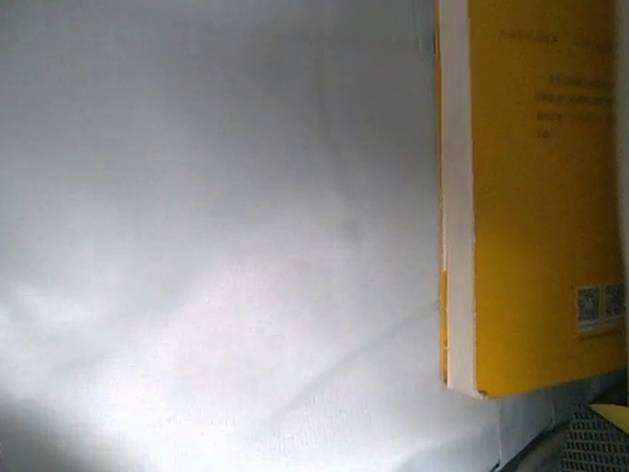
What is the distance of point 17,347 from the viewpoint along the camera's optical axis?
0.179 metres

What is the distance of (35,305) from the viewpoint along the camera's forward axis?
0.182 metres

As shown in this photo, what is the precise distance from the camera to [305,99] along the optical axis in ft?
0.746

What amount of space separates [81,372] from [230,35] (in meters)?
0.129

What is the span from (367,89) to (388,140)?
0.022m

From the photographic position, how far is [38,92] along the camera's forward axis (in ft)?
0.594

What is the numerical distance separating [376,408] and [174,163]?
13.1 centimetres

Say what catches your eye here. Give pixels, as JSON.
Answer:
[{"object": "yellow book", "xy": [541, 121]}]

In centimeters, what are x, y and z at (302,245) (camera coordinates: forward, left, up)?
(22.8, 0.5, -0.4)

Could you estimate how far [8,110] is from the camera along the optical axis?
0.177 m

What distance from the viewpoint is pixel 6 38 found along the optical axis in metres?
0.176

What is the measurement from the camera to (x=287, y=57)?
224 mm

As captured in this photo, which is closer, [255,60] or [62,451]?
[62,451]

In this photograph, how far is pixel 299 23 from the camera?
0.743 ft

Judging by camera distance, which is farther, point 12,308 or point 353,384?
point 353,384

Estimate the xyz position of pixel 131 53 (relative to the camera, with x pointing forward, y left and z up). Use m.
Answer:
(0.196, 0.063, 0.062)

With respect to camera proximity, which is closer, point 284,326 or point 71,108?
point 71,108

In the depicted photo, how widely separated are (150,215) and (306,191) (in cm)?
6.1
